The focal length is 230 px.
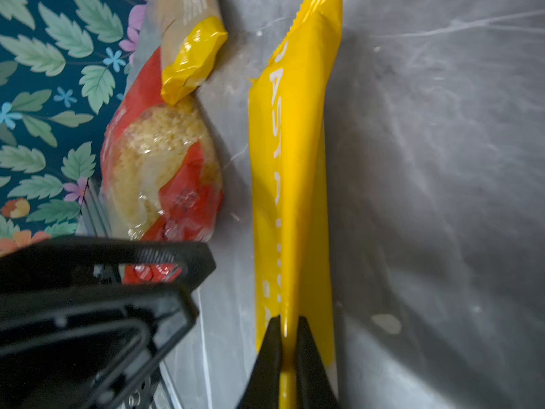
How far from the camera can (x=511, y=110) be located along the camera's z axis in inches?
3.38

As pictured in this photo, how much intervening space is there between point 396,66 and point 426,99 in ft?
0.08

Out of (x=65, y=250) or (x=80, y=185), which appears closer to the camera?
(x=65, y=250)

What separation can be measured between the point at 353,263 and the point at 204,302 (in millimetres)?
145

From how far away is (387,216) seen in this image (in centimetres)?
11.5

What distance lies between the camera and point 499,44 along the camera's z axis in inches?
3.51

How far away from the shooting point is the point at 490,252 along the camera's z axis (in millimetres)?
88

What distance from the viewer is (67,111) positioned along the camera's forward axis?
0.43 meters

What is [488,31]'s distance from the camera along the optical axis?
9.1 centimetres

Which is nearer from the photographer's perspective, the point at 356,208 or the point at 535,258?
the point at 535,258

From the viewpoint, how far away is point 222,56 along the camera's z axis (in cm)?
21.9

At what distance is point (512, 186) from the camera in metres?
0.09

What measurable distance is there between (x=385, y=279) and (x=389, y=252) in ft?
0.04

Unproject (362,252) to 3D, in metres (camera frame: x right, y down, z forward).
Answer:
(0.049, 0.024, 0.122)

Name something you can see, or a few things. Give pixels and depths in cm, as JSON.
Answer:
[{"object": "grey marble-look floor", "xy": [475, 177], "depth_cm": 9.2}]

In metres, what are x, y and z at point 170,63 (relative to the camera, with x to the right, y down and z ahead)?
(-0.094, -0.123, 0.214)

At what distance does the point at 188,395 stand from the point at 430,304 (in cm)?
22.0

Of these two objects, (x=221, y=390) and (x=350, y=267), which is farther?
(x=221, y=390)
